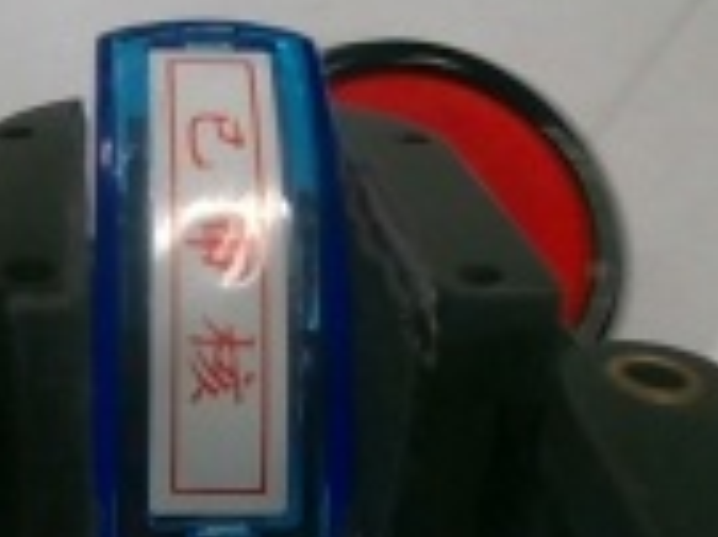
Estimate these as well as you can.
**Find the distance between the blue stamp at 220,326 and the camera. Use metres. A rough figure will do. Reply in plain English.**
The blue stamp at 220,326 appears at a camera distance of 0.10 m.

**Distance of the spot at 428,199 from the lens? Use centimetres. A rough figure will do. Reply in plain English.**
The distance from the camera to the spot at 428,199 is 10 cm.

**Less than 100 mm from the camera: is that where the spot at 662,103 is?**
nope

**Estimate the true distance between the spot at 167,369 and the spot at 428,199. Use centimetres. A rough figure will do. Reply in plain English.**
The spot at 167,369 and the spot at 428,199 are 3 cm apart.

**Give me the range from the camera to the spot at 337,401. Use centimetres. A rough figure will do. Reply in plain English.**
The spot at 337,401 has a depth from the camera of 10 cm.

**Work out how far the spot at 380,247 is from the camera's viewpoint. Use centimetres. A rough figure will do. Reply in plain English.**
In this image, the depth of the spot at 380,247 is roughly 10 cm.

